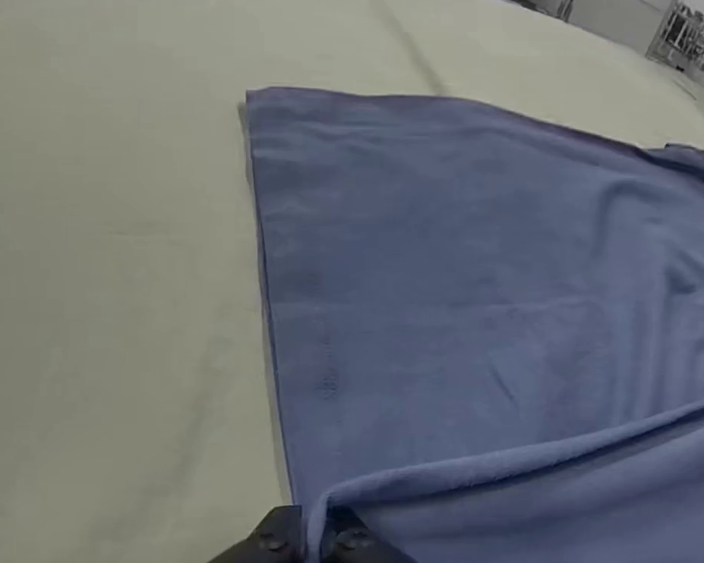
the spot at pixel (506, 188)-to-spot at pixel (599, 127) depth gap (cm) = 12.5
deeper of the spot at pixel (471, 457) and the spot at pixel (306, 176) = spot at pixel (306, 176)
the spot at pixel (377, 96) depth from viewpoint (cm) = 29.4
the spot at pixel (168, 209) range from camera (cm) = 19.0
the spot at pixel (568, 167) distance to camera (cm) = 28.2
